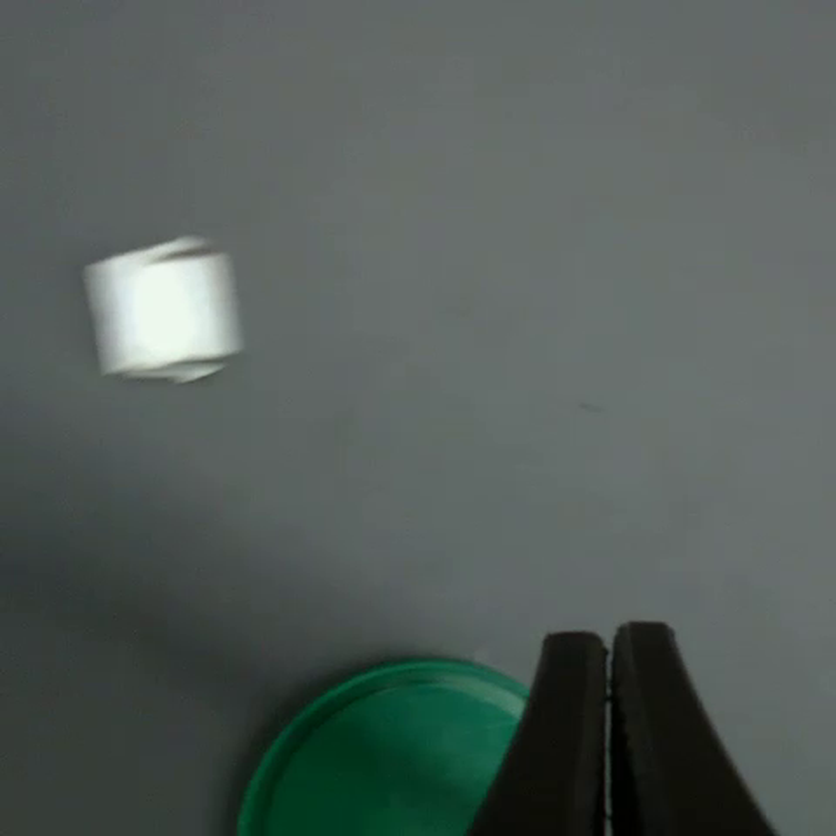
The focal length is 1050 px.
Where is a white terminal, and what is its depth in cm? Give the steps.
Pixel: (164, 310)
Edges: (153, 246), (178, 382)
Size in the image = √((178 - 153)² + (382 - 246)²) = 138 px
Actual size ≈ 3.1 cm
Distance from the camera = focal length × actual size / size in the image = 1050 × 3.1 / 138 = 23.6 cm
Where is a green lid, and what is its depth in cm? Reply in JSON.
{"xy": [384, 758], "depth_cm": 25.5}
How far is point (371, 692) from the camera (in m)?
0.26
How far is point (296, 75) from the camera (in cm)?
25.0
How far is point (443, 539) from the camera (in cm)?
25.9
